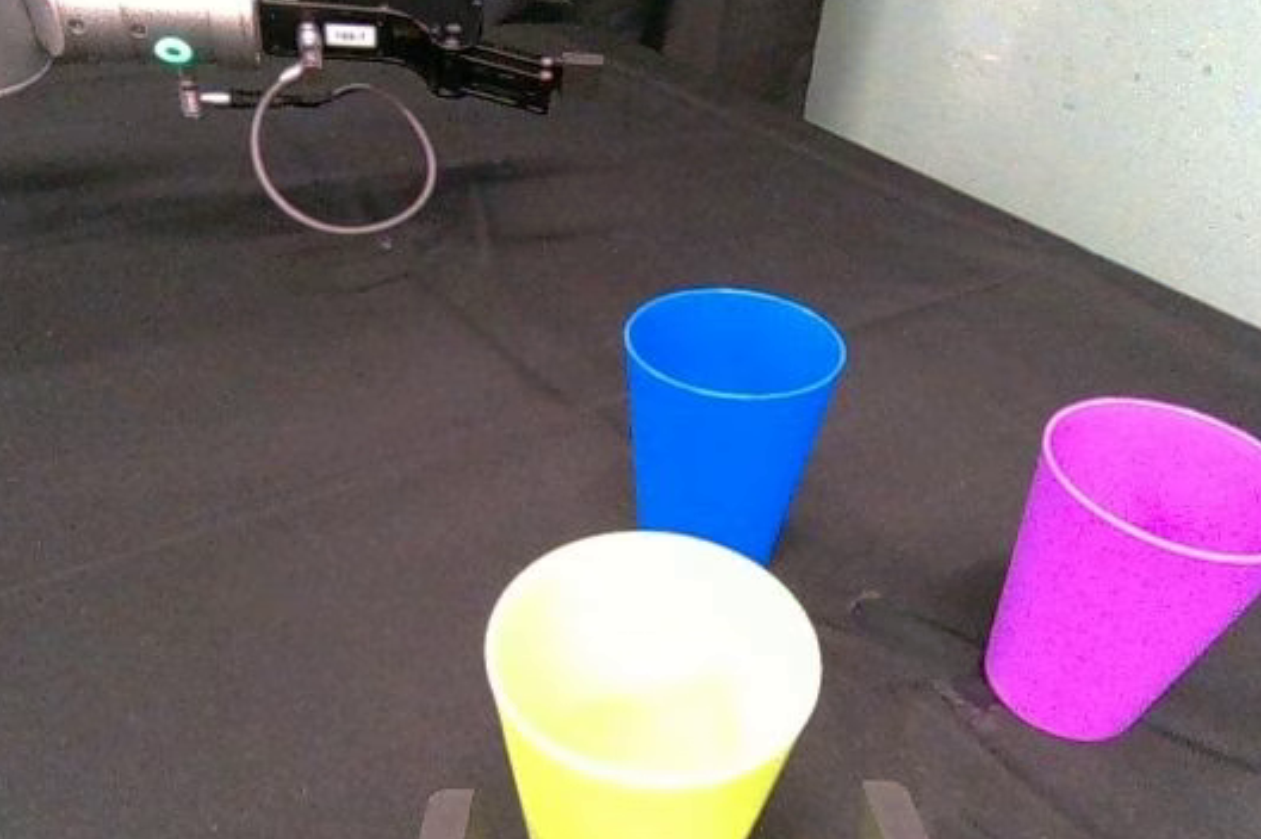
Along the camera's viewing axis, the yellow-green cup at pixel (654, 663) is 8.2 inches out.
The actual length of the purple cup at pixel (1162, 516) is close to 3.7 inches.
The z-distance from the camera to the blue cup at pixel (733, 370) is 12.1 inches.
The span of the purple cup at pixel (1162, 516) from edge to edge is 2.4 inches.
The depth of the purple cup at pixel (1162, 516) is 10.5 inches.
